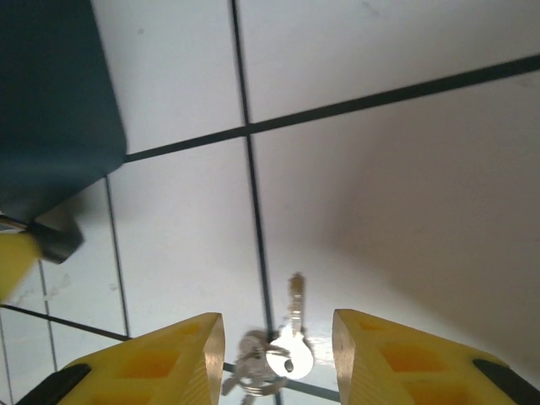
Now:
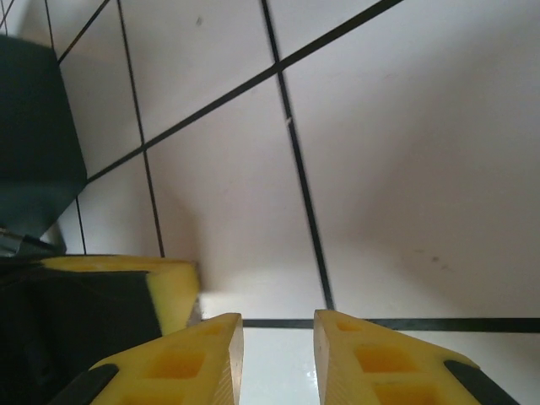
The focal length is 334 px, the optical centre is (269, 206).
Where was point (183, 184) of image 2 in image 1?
[326, 200]
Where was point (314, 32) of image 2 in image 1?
out of view
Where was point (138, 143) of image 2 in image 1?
[237, 122]
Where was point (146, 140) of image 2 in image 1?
[254, 120]
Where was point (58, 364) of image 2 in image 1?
out of view
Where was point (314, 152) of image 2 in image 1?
out of view
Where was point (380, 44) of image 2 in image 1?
out of view
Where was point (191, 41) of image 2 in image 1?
out of view
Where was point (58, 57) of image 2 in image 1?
out of view
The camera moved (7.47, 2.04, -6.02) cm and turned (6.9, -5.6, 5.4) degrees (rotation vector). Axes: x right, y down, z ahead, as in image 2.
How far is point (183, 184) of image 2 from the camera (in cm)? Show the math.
In image 1: (326, 200)
Lens distortion: small
With the camera's turn undone = (326, 200) rotated by (-6.9, 5.6, -5.4) degrees = (362, 234)
Disparity in x = 362 − 183 = 179 px
Pixels from centre = 362 − 269 = 93 px
Depth = (focal length × move right − pixels from centre × move ahead) ÷ disparity = (334 × 7.47 − 93 × (-6.02)) ÷ 179 = (2494.98 − (-559.86)) ÷ 179 = 3054.84 ÷ 179 = 17.1 cm
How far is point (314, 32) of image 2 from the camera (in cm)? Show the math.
In image 1: out of view, so can't triangulate
Depth by eye ≈ 11.9 cm
